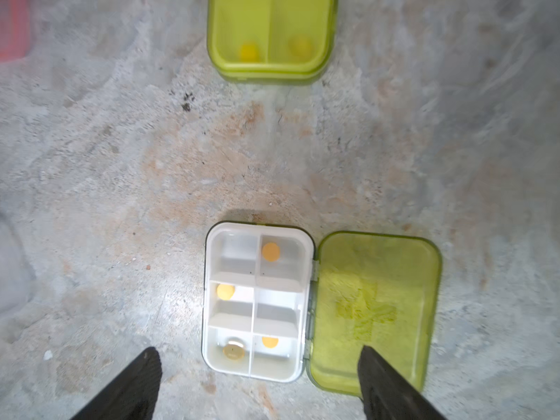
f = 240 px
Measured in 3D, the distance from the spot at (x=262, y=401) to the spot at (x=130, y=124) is 209 mm.
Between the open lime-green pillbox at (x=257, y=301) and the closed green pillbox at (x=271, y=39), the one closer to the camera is the closed green pillbox.
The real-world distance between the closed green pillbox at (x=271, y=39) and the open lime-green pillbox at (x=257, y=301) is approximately 151 mm.
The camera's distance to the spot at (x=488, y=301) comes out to 158 mm.
